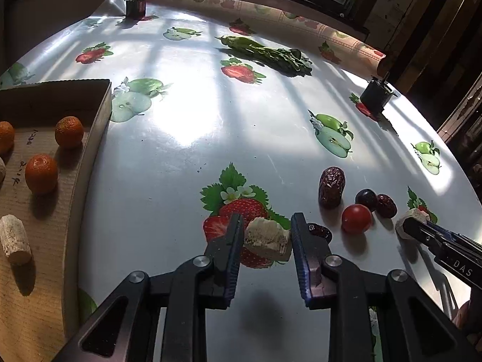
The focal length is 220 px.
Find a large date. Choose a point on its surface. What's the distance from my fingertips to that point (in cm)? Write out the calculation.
Where the fingertips would meet: at (267, 219), depth: about 13.1 cm
Large date: at (331, 181), depth: about 19.9 cm
Forward = object depth - fingertip depth = 19.9 - 13.1 = 6.8 cm
Right of the fingertips: about 6.1 cm
Down from the fingertips: about -1.6 cm
Distance = sqrt(forward^2 + right^2 + down^2) = sqrt(6.8^2 + 6.1^2 + (-1.6)^2) = 9.3 cm
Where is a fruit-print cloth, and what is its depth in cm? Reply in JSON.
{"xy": [204, 121], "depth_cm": 22.6}
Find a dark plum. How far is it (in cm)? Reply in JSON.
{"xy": [366, 199], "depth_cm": 21.0}
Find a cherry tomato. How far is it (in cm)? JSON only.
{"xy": [355, 218], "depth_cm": 18.1}
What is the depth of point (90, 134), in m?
0.125
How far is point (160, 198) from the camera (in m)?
0.155
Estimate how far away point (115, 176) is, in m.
0.150
